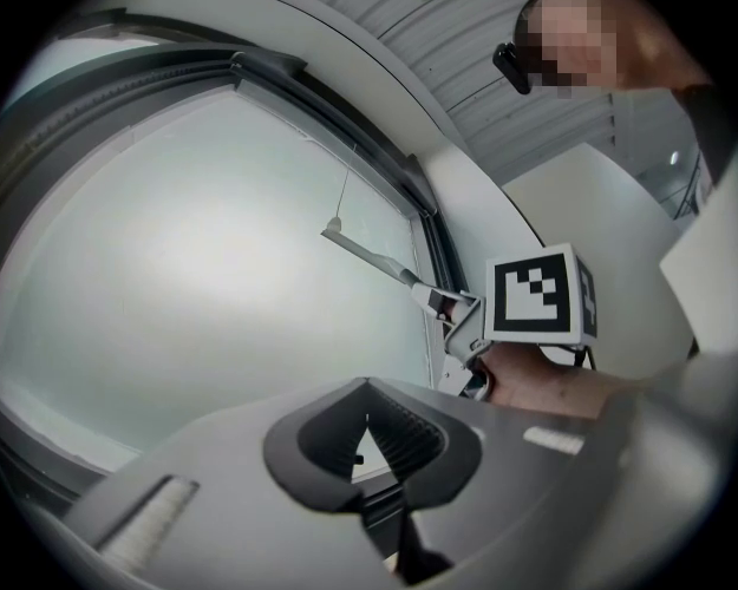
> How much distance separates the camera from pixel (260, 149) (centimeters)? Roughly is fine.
26 centimeters.
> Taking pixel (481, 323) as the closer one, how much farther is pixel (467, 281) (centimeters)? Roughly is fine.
40 centimeters.
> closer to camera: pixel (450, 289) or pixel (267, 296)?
Pixel (267, 296).
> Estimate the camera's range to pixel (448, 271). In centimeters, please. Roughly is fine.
49 centimeters.
